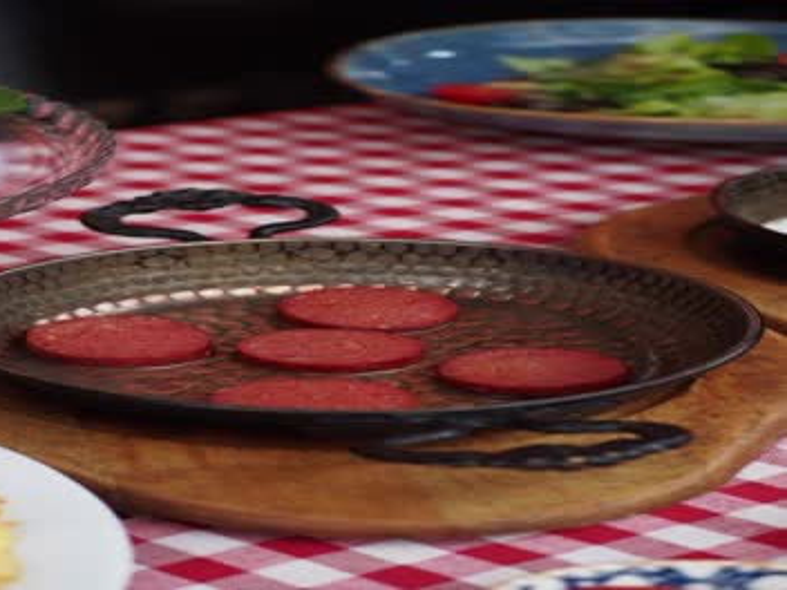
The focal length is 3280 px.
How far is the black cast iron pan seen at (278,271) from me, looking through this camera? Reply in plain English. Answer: The estimated depth of the black cast iron pan seen at (278,271) from the camera is 846 mm.
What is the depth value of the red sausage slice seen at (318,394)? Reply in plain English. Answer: In this image, the depth of the red sausage slice seen at (318,394) is roughly 741 mm.
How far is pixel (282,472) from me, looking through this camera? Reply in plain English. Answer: The camera is separated from pixel (282,472) by 710 mm.
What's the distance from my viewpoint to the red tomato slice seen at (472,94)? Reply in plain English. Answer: The red tomato slice seen at (472,94) sits 1082 mm from the camera.
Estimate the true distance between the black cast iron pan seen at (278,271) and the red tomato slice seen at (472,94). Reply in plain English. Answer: The distance from the black cast iron pan seen at (278,271) to the red tomato slice seen at (472,94) is 252 mm.
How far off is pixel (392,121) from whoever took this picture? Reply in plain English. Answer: The range from the camera to pixel (392,121) is 1140 mm.
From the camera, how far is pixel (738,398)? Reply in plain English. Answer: Along the camera's viewing axis, pixel (738,398) is 759 mm out.
